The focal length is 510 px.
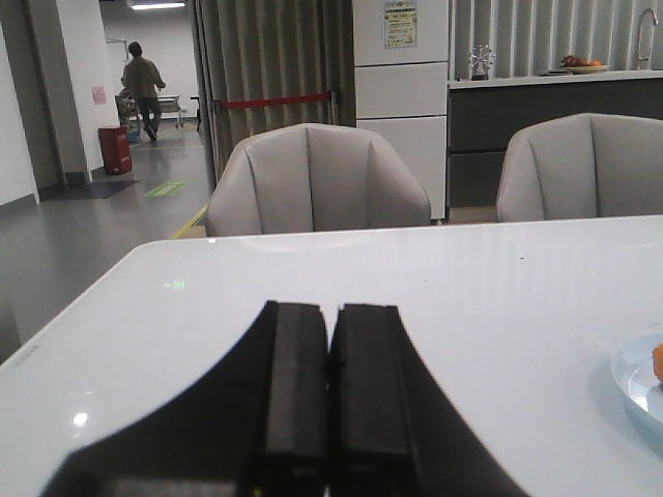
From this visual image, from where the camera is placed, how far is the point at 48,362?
1.728ft

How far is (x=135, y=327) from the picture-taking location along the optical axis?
593mm

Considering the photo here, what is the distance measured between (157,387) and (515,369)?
0.33m

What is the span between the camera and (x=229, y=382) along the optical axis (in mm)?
84

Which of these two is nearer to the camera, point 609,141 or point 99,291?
point 99,291

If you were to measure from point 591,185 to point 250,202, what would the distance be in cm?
73.3

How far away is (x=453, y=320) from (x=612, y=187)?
70.7 centimetres

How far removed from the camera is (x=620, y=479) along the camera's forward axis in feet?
1.12

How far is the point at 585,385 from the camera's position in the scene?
44.5 cm

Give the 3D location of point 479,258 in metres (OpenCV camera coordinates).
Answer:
(0.219, 0.049, 0.759)

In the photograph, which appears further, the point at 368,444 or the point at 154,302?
the point at 154,302

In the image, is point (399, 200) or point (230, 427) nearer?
point (230, 427)

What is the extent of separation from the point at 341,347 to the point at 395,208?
3.397ft

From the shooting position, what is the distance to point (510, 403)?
1.401ft

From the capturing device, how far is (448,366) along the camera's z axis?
0.48m

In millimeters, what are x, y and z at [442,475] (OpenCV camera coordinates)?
(15, 34, 69)

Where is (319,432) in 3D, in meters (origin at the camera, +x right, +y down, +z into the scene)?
(-0.002, 0.031, 0.077)

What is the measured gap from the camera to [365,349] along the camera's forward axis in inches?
3.80

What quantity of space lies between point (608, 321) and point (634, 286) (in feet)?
0.38

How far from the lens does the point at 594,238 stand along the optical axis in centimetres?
81.6

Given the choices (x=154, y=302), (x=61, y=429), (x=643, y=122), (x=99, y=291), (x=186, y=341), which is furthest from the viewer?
(x=643, y=122)

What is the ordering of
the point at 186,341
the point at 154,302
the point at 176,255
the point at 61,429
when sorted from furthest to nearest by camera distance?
the point at 176,255, the point at 154,302, the point at 186,341, the point at 61,429

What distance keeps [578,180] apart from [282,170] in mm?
644
